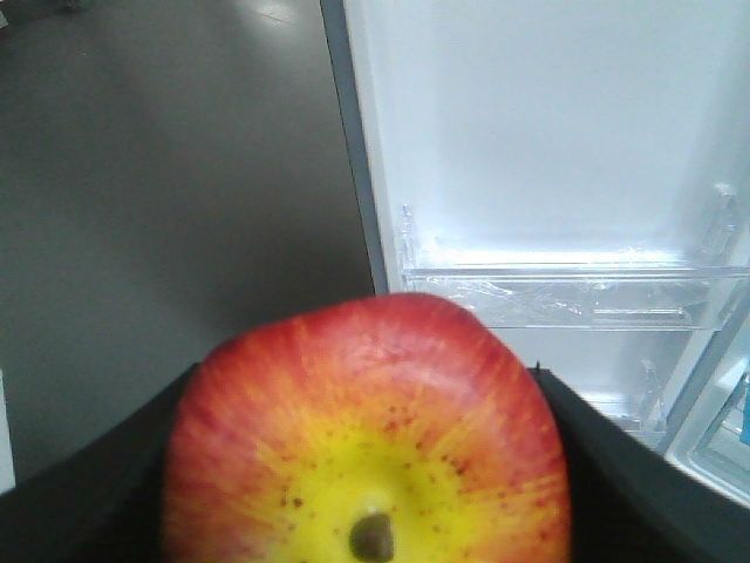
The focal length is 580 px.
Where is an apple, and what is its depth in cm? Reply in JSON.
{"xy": [370, 428], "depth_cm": 8.6}
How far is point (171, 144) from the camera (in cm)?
193.2
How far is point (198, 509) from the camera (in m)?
0.08
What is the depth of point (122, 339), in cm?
149.0
